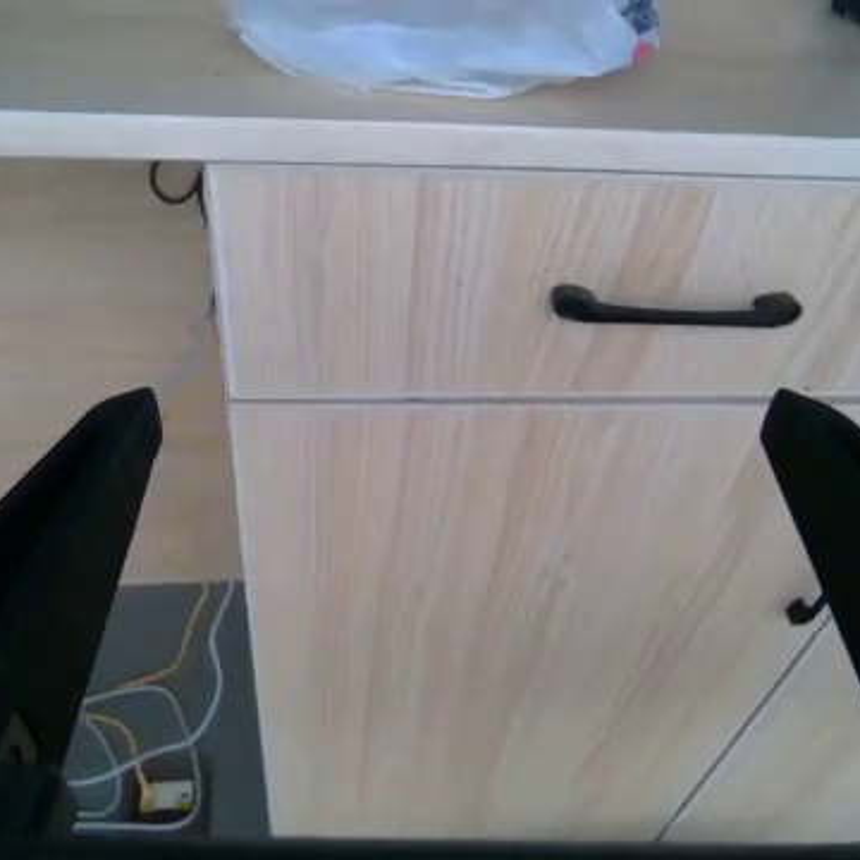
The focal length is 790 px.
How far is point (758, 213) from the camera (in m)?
0.370
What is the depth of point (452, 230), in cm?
35.7
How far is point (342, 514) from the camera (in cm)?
47.7
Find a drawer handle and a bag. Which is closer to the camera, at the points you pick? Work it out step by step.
Drawer handle: pixel (775, 311), depth ≈ 39.6 cm
Bag: pixel (476, 48), depth ≈ 33.1 cm
Depths: 33.1 < 39.6
Closer to the camera: bag
